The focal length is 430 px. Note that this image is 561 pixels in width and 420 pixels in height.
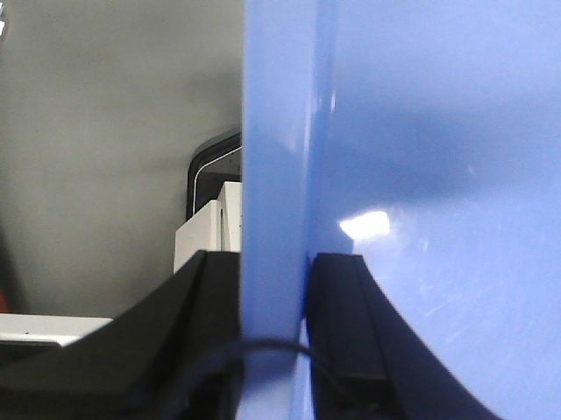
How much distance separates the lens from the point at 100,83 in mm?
942

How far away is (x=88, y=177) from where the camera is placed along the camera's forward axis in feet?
3.29

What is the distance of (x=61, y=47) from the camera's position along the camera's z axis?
913 mm

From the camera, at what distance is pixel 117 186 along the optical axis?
101.5 centimetres

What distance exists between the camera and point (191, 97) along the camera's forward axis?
38.51 inches

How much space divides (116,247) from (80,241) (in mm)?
82

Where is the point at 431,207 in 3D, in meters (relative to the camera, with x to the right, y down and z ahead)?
(0.054, 0.006, 0.145)

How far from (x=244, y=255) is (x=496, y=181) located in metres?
0.10

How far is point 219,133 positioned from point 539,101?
922 mm

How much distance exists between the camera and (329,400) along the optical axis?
0.08 meters

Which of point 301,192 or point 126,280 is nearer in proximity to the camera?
point 301,192

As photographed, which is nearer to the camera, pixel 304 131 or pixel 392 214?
pixel 304 131

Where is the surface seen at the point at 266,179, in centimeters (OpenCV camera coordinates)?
(-0.1, -0.2, 9.2)

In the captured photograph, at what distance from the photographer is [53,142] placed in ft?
3.20

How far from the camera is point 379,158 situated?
14.2 centimetres

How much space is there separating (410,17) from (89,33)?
933 mm

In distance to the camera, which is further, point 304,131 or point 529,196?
point 529,196
